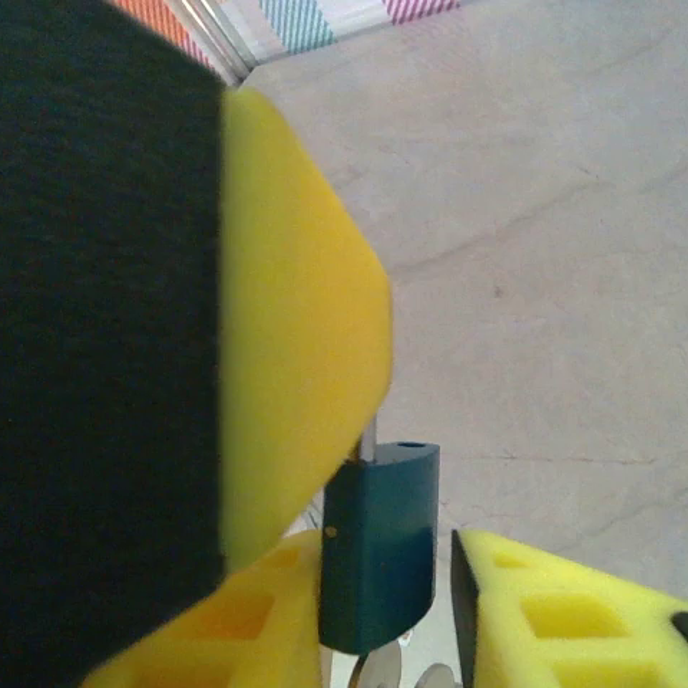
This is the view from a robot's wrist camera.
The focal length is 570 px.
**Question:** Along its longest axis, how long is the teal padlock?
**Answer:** 2.8 cm

